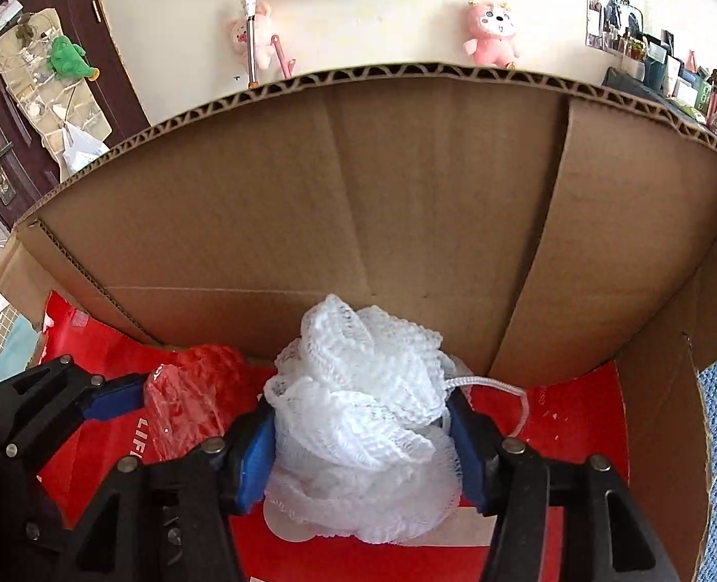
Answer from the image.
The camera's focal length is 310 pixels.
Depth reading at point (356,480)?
7.6 centimeters
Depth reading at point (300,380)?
8.4 centimeters
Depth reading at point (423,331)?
10.6 centimeters
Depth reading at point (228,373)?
13.0 centimeters
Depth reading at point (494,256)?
7.7 centimeters
